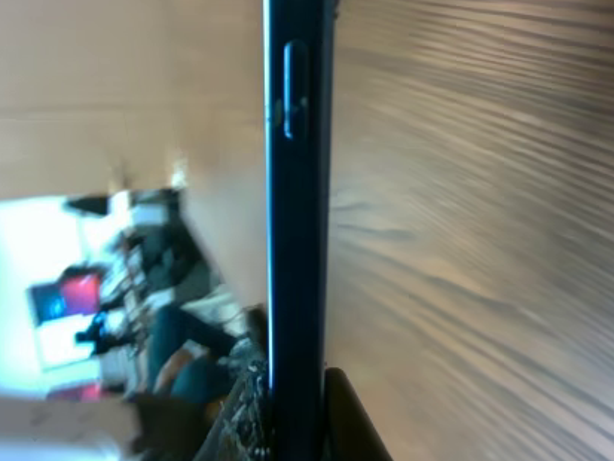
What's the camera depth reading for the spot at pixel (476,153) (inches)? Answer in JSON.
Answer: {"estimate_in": 8.5}
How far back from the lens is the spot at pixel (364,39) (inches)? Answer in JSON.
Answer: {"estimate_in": 11.1}
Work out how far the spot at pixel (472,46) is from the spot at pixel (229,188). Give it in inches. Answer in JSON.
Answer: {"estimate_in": 16.8}
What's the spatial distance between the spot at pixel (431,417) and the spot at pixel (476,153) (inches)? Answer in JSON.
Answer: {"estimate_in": 6.0}
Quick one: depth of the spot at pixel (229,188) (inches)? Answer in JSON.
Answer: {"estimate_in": 23.7}
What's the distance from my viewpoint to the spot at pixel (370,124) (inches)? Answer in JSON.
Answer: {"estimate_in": 11.4}
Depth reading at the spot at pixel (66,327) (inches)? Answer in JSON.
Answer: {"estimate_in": 106.8}
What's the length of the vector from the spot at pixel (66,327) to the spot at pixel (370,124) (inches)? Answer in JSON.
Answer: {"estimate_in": 112.5}
